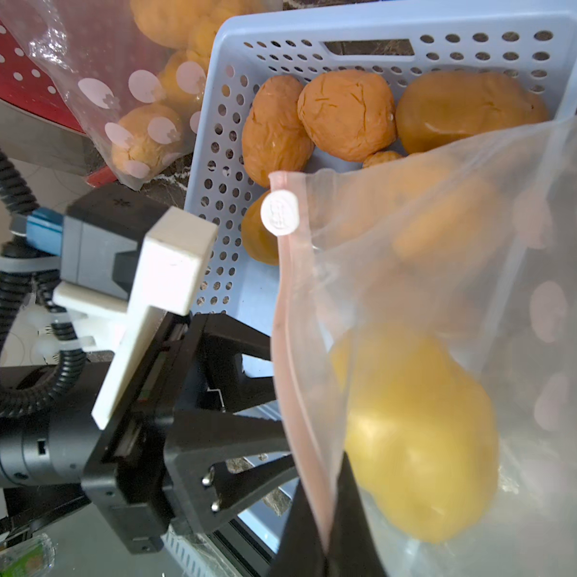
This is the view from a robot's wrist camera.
The orange-tan oval potato seen at [344, 101] is approximately 0.067 meters in width.
Seen from the camera, the orange-tan oval potato seen at [344, 101] lies at a depth of 0.224 meters.
